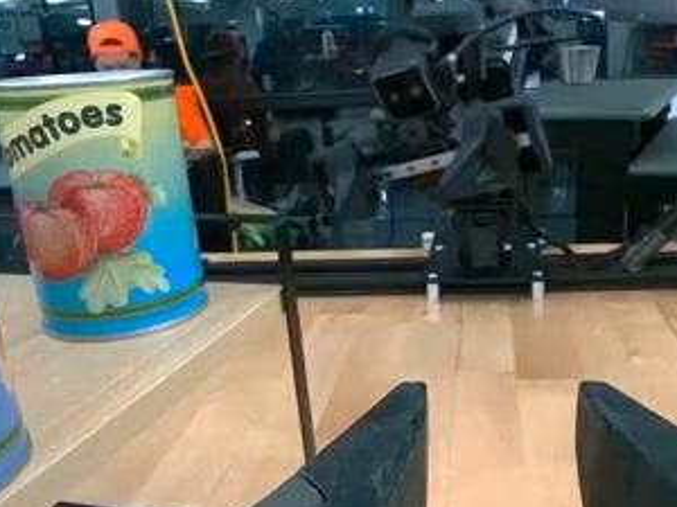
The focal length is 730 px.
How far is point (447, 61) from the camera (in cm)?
58.0
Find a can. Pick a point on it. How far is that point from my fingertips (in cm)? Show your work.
Where the fingertips would meet: at (498, 410), depth ≈ 11.0 cm
Can: at (91, 140), depth ≈ 26.0 cm
Forward = object depth - fingertip depth = 26.0 - 11.0 = 15.0 cm
Right of the fingertips ≈ -13.1 cm
Down from the fingertips ≈ -7.0 cm
Total distance = √(forward² + right² + down²) = √(15.0² + (-13.1)² + (-7.0)²) = 21.1 cm
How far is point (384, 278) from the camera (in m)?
0.787
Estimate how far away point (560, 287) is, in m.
0.765
